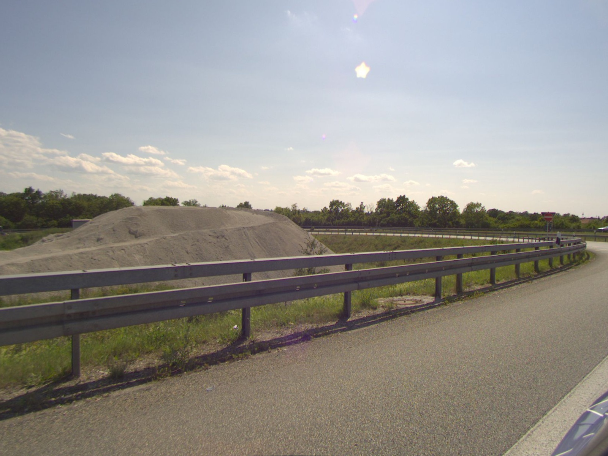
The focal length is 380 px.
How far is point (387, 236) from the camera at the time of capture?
8027 centimetres

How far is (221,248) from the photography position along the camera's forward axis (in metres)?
41.6

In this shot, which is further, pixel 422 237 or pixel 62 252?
pixel 422 237

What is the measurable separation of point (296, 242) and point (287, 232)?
6.47ft

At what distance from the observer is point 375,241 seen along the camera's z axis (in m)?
77.6

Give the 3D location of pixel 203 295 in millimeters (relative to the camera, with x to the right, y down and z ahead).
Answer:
(-9046, 5836, 33715)

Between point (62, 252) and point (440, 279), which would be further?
point (62, 252)

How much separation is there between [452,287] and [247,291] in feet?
98.2

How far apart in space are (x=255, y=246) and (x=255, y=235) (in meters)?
2.00

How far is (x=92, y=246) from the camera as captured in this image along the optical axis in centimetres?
4005

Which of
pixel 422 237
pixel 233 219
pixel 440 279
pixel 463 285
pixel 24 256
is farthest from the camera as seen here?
pixel 422 237

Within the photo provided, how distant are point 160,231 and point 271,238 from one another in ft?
44.2

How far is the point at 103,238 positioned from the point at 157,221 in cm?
692

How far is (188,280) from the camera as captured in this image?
115ft

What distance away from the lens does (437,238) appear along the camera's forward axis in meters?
66.0

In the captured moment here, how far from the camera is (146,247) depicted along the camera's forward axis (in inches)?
1465

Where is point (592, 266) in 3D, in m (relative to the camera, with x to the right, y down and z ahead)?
(10.74, 1.37, 14.33)

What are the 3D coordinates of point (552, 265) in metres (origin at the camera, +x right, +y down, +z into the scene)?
(9.19, 1.35, 14.21)

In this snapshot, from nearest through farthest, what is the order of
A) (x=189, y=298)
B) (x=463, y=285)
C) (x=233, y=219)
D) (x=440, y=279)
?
1. (x=440, y=279)
2. (x=463, y=285)
3. (x=189, y=298)
4. (x=233, y=219)

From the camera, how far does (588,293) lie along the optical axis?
8.30 meters

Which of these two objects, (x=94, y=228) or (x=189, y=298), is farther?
(x=94, y=228)

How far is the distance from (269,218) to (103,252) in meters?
28.6

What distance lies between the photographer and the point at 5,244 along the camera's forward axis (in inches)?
3080
